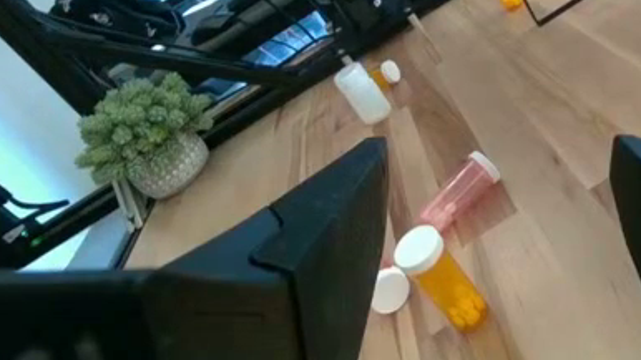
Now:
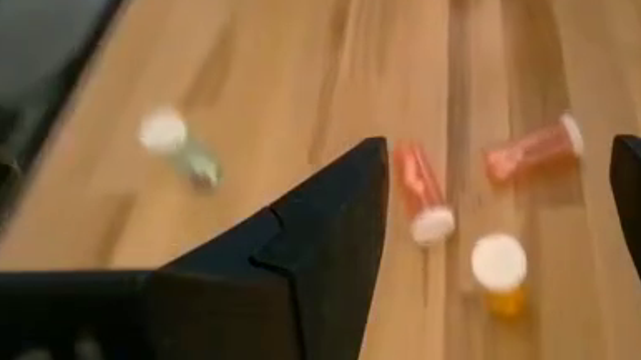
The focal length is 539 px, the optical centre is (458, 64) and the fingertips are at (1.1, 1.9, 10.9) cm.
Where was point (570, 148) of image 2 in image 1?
[485, 174]
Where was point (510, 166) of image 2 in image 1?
[445, 215]
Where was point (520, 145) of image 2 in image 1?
[444, 191]
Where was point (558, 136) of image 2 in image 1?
[472, 169]
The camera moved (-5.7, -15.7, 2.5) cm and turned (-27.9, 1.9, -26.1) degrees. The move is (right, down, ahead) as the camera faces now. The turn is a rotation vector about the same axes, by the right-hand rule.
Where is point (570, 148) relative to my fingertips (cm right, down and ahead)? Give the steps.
In image 1: (485, 174)
Lens distortion: small
Without the rotation = (485, 174) rotated by (27.9, -1.9, 26.1) degrees = (476, -88)
Disparity in y = -88 - 148 = -236 px
Pixels from centre = -88 - 64 = -152 px
Depth = (focal length * move down - pixels from centre * move ahead) / disparity = (539 * (-15.7) - (-152) * 2.5) / (-236) = (-8462.3 - (-380)) / (-236) = -8082.3 / (-236) = 34.2 cm
Right of the camera = (x - centre x) * depth / focal length = (570 - 458) * 34.2 / 539 = 7.1 cm
Down from the camera = (y - centre y) * depth / focal length = (148 - 64) * 34.2 / 539 = 5.3 cm
From the fingertips = (right, down, depth) - fingertips = (7.1, 5.3, 34.2) - (1.1, 1.9, 10.9) = (6.0, 3.4, 23.3) cm
Between the fingers? no
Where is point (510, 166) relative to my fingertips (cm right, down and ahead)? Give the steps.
In image 1: (445, 215)
Lens distortion: small
Without the rotation = (445, 215) rotated by (27.9, -1.9, 26.1) degrees = (423, -69)
Disparity in y = -69 - 166 = -235 px
Pixels from centre = -69 - 64 = -133 px
Depth = (focal length * move down - pixels from centre * move ahead) / disparity = (539 * (-15.7) - (-133) * 2.5) / (-235) = (-8462.3 - (-332.5)) / (-235) = -8129.8 / (-235) = 34.6 cm
Right of the camera = (x - centre x) * depth / focal length = (510 - 458) * 34.6 / 539 = 3.3 cm
Down from the camera = (y - centre y) * depth / focal length = (166 - 64) * 34.6 / 539 = 6.5 cm
From the fingertips = (right, down, depth) - fingertips = (3.3, 6.5, 34.6) - (1.1, 1.9, 10.9) = (2.2, 4.6, 23.7) cm
Between the fingers? no
